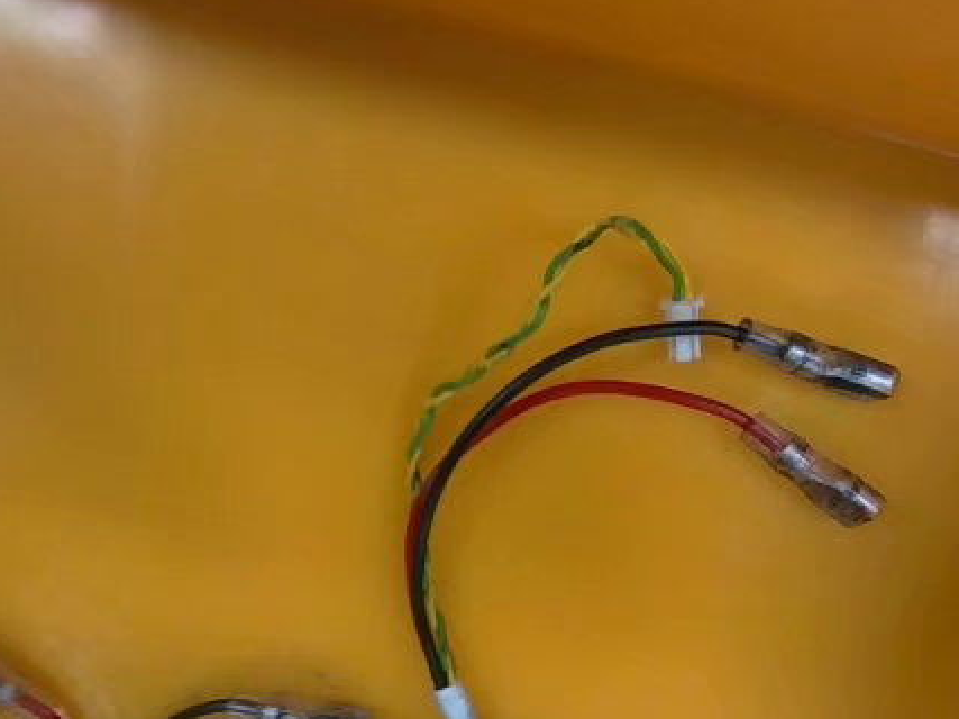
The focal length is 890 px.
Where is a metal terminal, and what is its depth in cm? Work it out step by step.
Pixel: (832, 367)
Edges: (740, 336), (894, 388)
Size in pixels = sqrt((894 - 740)^2 + (388 - 336)^2) = 163 px
Physical size: about 2.2 cm
Distance from the camera = focal length * physical size / size in pixels = 890 * 2.2 / 163 = 12.0 cm
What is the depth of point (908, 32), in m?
0.081
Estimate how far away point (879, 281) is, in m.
0.122
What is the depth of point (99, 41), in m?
0.114
